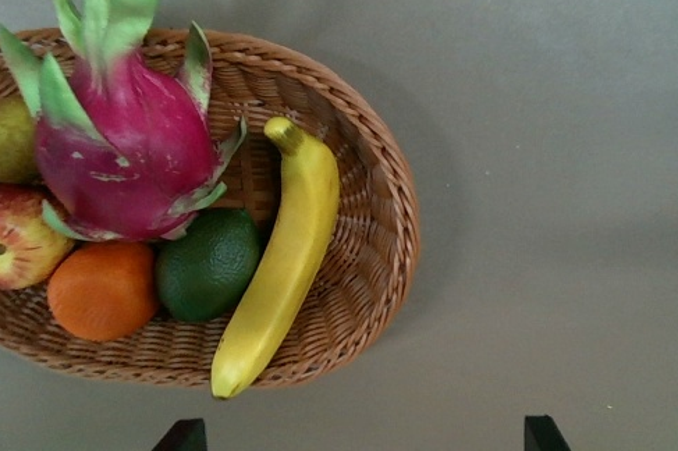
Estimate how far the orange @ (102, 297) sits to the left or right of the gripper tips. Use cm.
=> left: 18.4 cm
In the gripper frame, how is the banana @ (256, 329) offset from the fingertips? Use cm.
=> left: 8.5 cm; down: 3.0 cm; forward: 19.8 cm
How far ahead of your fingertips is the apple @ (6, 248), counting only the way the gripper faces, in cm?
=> 18.1 cm
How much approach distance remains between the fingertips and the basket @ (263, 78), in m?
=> 0.197 m
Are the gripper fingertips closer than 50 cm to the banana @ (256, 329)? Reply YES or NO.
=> YES
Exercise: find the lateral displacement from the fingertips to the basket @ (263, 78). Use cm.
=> left: 7.5 cm
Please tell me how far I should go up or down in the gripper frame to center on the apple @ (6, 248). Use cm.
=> up: 2.8 cm
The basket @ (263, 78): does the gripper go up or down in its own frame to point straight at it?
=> up
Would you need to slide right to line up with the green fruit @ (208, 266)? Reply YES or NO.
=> NO
